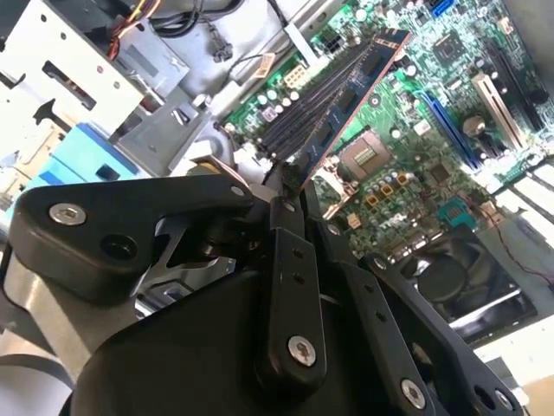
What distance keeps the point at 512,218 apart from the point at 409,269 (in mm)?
110

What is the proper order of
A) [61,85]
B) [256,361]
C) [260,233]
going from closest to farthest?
[256,361] → [260,233] → [61,85]

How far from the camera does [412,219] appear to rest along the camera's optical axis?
1.248 ft

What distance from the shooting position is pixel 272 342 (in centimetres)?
6.2

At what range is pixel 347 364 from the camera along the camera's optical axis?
0.244ft

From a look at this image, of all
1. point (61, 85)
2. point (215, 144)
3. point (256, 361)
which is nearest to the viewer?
point (256, 361)

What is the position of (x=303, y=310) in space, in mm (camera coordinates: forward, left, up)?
(73, -6, -22)

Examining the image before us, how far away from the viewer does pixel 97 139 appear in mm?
181

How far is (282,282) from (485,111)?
1.073 ft

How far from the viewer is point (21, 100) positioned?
0.175m

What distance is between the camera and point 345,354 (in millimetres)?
77

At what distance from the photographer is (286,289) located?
0.251 feet

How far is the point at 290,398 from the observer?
6.0 cm

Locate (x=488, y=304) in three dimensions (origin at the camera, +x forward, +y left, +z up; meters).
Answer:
(0.254, -0.159, -0.073)

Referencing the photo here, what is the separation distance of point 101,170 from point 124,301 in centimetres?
14.3

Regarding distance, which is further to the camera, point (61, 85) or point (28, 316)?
point (61, 85)

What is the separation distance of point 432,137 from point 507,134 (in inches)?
2.60

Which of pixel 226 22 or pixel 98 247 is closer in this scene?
pixel 98 247

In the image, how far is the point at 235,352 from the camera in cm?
6.5

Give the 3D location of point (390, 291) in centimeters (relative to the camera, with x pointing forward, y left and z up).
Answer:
(10.5, -3.5, -2.6)

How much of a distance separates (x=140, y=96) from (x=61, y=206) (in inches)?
4.80

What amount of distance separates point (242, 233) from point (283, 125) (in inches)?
9.05

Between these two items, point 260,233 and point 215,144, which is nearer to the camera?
point 260,233
